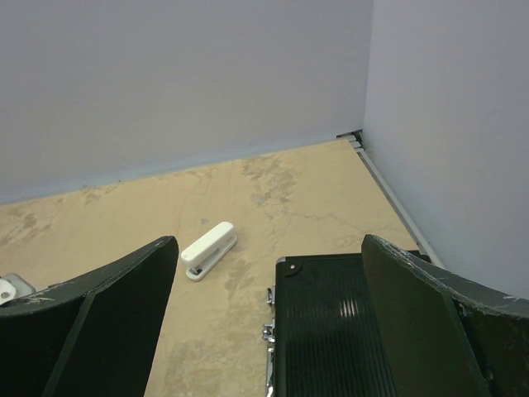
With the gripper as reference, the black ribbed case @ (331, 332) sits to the right.
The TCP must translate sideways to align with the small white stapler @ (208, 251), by 9.5 cm left.
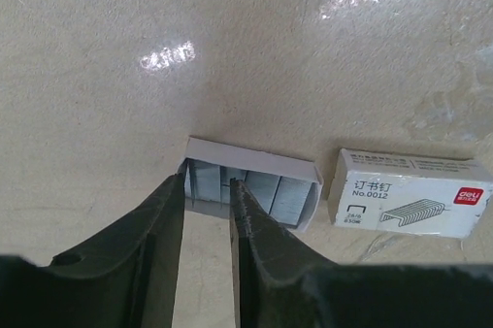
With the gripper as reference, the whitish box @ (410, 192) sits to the right.
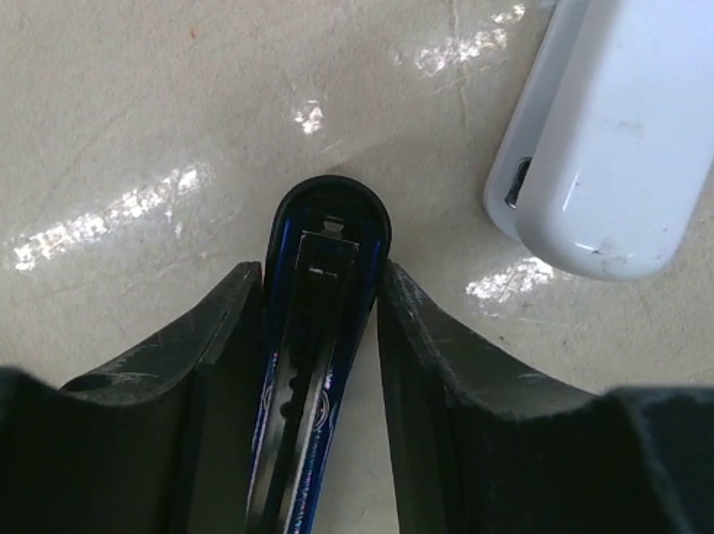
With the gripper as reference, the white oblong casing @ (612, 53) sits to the right.
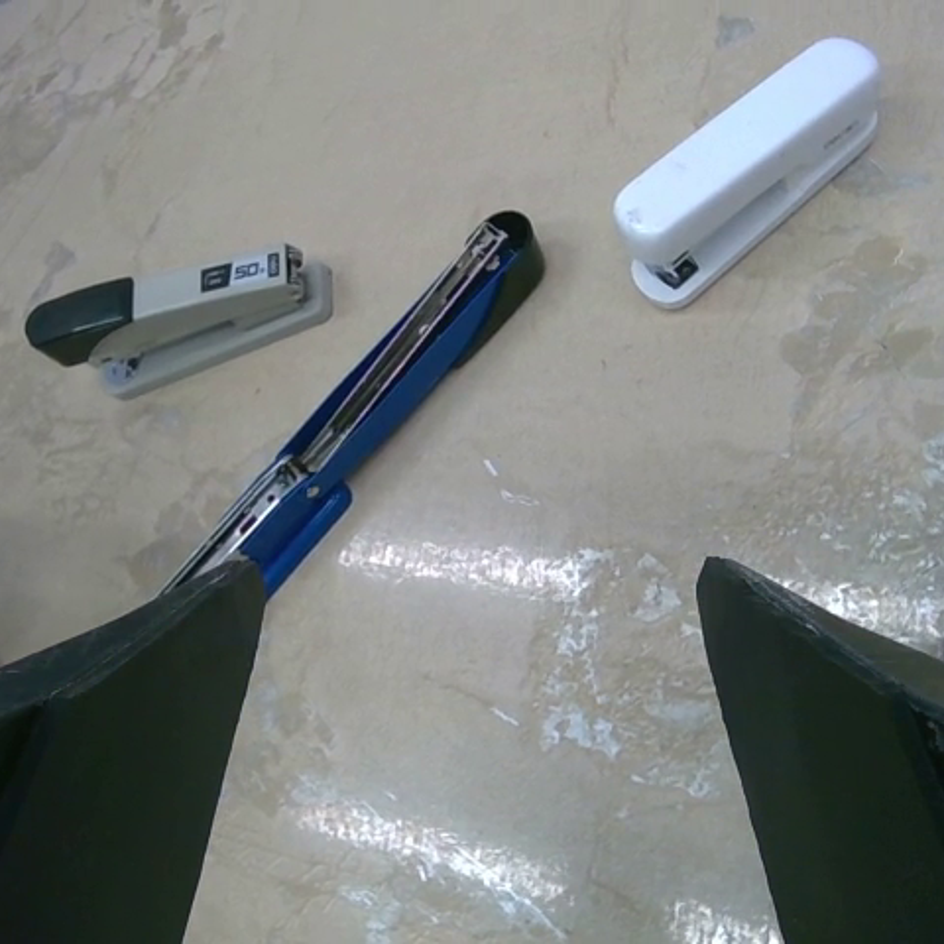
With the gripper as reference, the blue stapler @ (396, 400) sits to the left.
